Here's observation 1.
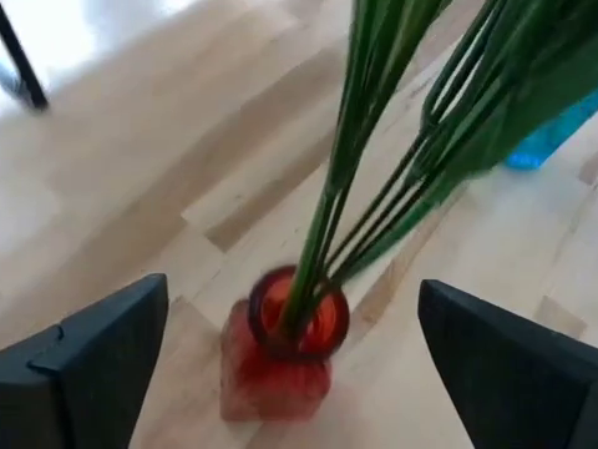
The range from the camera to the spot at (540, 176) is 35.9 centimeters.
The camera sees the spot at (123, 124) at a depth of 31.3 centimeters.
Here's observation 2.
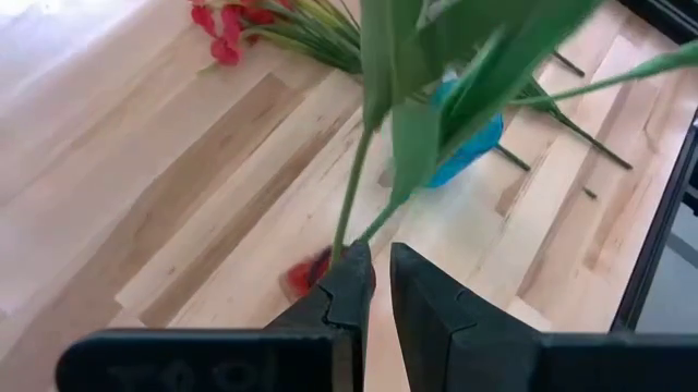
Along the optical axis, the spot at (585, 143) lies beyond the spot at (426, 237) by 6.6 centimeters.
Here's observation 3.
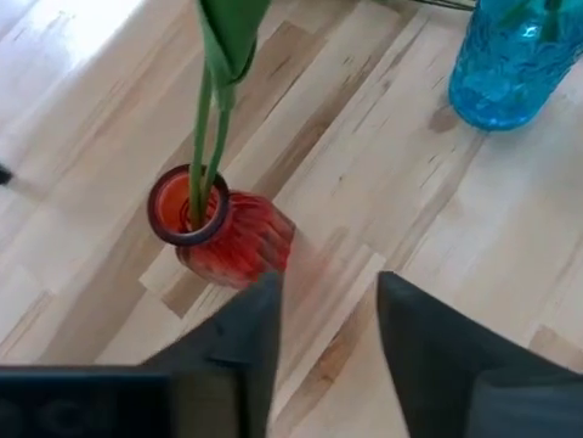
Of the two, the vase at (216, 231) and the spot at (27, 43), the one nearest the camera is the vase at (216, 231).
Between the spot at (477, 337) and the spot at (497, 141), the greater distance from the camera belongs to the spot at (497, 141).
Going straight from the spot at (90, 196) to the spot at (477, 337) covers 30.6 centimeters.
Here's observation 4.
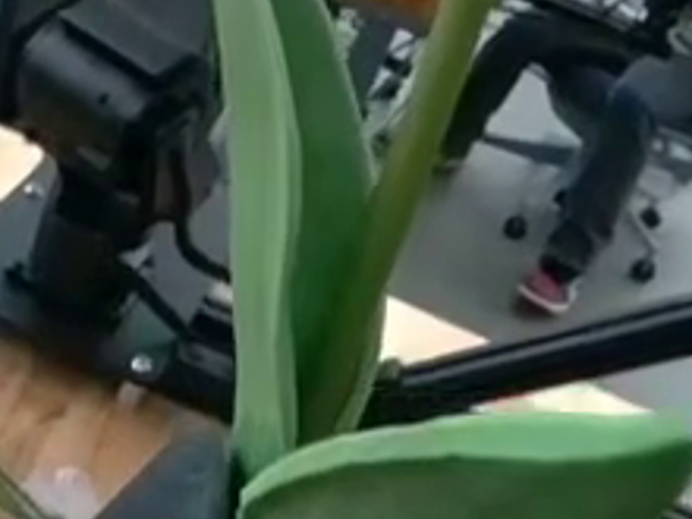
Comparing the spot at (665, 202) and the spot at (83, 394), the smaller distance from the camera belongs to the spot at (83, 394).
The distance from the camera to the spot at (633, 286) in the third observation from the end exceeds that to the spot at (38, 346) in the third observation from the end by 10.1 centimeters.
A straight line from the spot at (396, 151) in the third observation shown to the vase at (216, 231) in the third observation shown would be 15.7 centimeters long.
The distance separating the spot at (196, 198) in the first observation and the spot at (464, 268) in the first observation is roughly 19.9 centimeters.
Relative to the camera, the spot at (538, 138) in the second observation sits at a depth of 37.8 centimeters.
